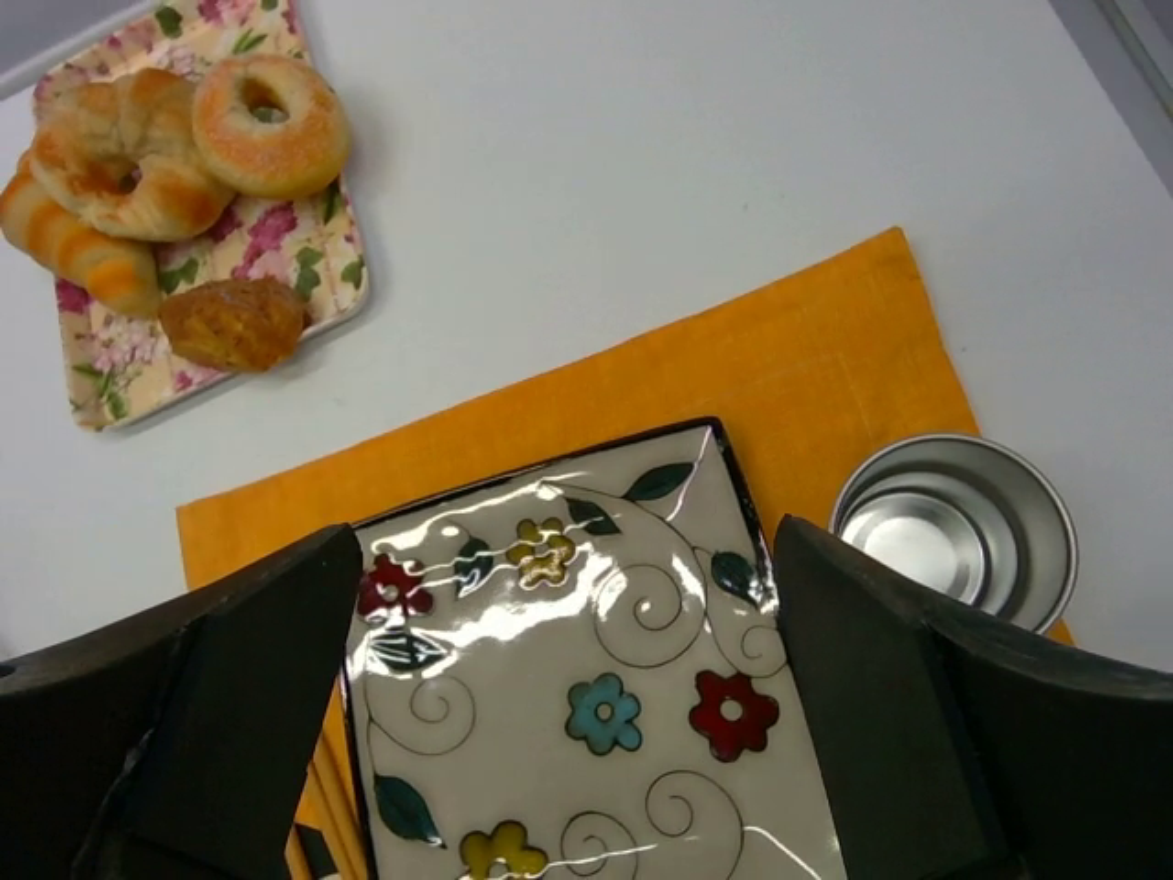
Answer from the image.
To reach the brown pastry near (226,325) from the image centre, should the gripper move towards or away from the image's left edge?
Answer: Towards
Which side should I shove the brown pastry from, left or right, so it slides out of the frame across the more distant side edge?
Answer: Left
